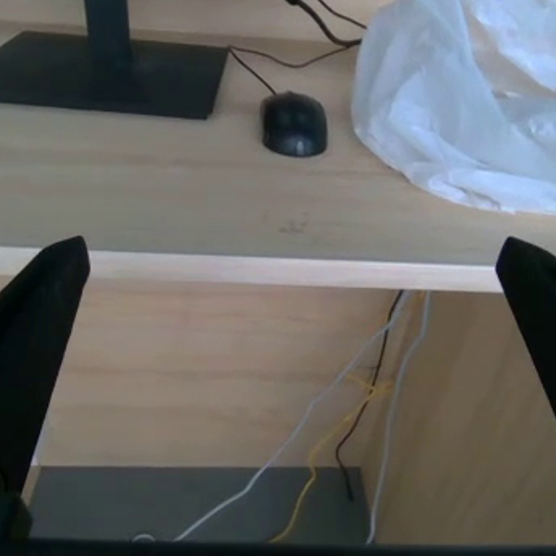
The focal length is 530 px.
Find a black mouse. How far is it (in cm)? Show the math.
Location: (293, 112)
Opposite edges: (262, 124), (327, 124)
Size in the image = 327 − 262 = 65 px
Real size ≈ 5.0 cm
Distance = focal length × real size ÷ size in the image = 530 × 5.0 ÷ 65 = 40.8 cm
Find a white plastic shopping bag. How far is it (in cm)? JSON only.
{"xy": [522, 122], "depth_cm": 33.0}
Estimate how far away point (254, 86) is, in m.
0.518
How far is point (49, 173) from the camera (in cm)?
34.8
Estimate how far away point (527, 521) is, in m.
0.606
